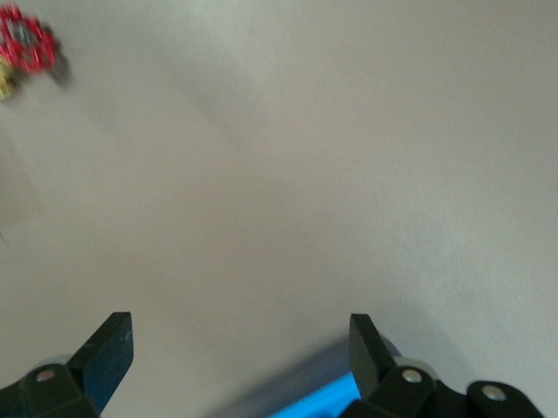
**Question:** I need the approach-axis distance from the fingertips to the red-handled brass valve near <9, 47>. In centimetres, please. Just the number.
**Answer:** 11.7

**Question:** In its own camera frame, must the tool tip rise or drop to point straight at the red-handled brass valve near <9, 47>?
**Answer:** up

**Question:** In which lateral direction, left or right, does the red-handled brass valve near <9, 47> sit relative to the gripper?
**Answer:** left

